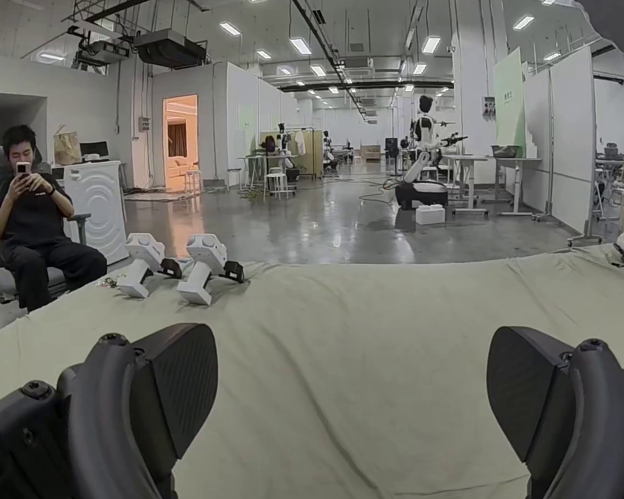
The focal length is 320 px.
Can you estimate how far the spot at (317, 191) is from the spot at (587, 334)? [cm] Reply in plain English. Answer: Between the spot at (587, 334) and the spot at (317, 191), the distance is 558.9 cm.
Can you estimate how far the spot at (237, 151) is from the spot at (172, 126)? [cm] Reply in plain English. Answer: Between the spot at (172, 126) and the spot at (237, 151), the distance is 186.2 cm.
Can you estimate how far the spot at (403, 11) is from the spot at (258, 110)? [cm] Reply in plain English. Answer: Between the spot at (258, 110) and the spot at (403, 11), the distance is 424.1 cm.
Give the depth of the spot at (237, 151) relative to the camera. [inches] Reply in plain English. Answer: The distance from the camera to the spot at (237, 151) is 272.9 in.
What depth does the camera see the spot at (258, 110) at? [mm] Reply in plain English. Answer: From the lens, the spot at (258, 110) is about 7042 mm away.
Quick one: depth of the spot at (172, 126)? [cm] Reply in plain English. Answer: In this image, the depth of the spot at (172, 126) is roughly 687.8 cm.
